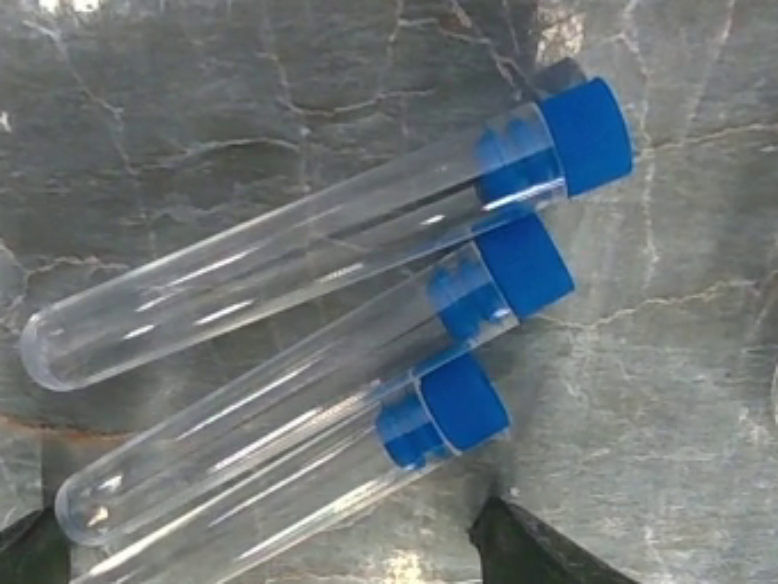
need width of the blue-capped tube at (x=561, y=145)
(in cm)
about 1.4 centimetres
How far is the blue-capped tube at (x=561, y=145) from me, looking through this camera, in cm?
about 10.7 centimetres
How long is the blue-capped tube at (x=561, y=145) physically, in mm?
about 88 millimetres
